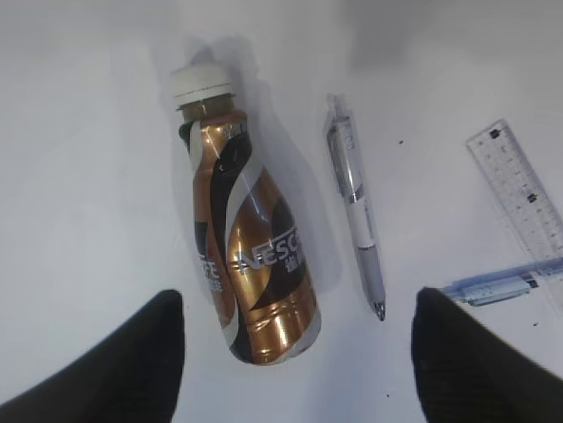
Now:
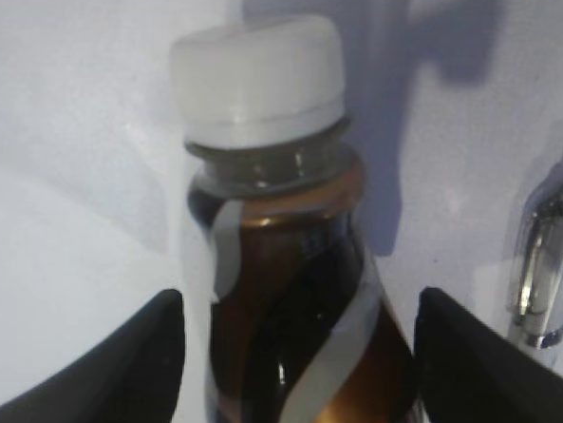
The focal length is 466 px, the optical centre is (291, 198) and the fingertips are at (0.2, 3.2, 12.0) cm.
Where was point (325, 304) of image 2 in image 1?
[239, 157]
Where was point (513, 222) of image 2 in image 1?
[319, 142]
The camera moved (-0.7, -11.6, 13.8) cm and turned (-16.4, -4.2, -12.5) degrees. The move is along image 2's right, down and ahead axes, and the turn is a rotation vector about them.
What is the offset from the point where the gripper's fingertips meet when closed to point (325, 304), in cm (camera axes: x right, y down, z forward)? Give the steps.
Match in image 1: (239, 157)
Lens distortion: small
With the camera's turn undone = (239, 157) rotated by (16.4, 4.2, 12.5) degrees = (297, 9)
Parallax in y = 9 - 304 = -295 px
Pixels from centre = 9 - 198 = -189 px
Depth = (focal length · move down - pixels from centre · move ahead) / parallax = (466 · (-11.6) - (-189) · 13.8) / (-295) = (-5405.6 - (-2608.2)) / (-295) = -2797.4 / (-295) = 9.5 cm
Right of the camera = (x - centre x) · depth / focal length = (325 - 291) · 9.5 / 466 = 0.7 cm
Down from the camera = (y - centre y) · depth / focal length = (304 - 198) · 9.5 / 466 = 2.2 cm
Offset = (right, down, depth) - fingertips = (0.7, 2.2, 9.5) - (0.2, 3.2, 12.0) = (0.5, -1.0, -2.5) cm
If I closed now, would that point be between the fingertips? no
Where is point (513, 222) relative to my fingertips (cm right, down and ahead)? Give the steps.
Match in image 1: (319, 142)
Lens distortion: small
With the camera's turn undone = (319, 142) rotated by (16.4, 4.2, 12.5) degrees = (385, 10)
Parallax in y = 10 - 222 = -212 px
Pixels from centre = 10 - 198 = -188 px
Depth = (focal length · move down - pixels from centre · move ahead) / parallax = (466 · (-11.6) - (-188) · 13.8) / (-212) = (-5405.6 - (-2594.4)) / (-212) = -2811.2 / (-212) = 13.3 cm
Right of the camera = (x - centre x) · depth / focal length = (513 - 291) · 13.3 / 466 = 6.3 cm
Down from the camera = (y - centre y) · depth / focal length = (222 - 198) · 13.3 / 466 = 0.7 cm
Offset = (right, down, depth) - fingertips = (6.3, 0.7, 13.3) - (0.2, 3.2, 12.0) = (6.1, -2.5, 1.3) cm
If I closed now, would that point be between the fingertips? no
